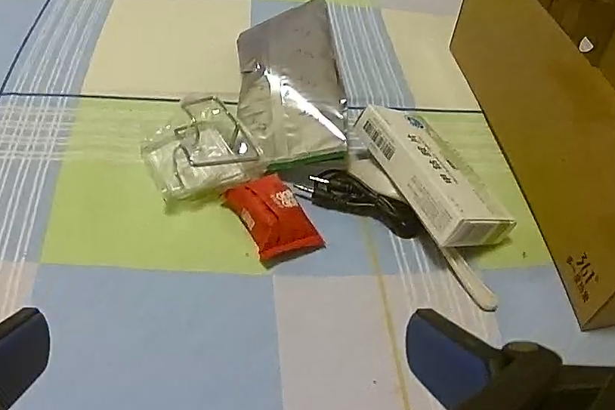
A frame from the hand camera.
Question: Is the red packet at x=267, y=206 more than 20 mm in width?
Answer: Yes

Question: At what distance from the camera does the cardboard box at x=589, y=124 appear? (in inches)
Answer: Approximately 12.5 in

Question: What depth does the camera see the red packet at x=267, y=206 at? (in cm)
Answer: Approximately 36.0 cm

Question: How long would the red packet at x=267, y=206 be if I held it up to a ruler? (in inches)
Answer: Approximately 2.2 in

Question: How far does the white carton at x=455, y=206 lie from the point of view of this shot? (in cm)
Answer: Approximately 33.2 cm

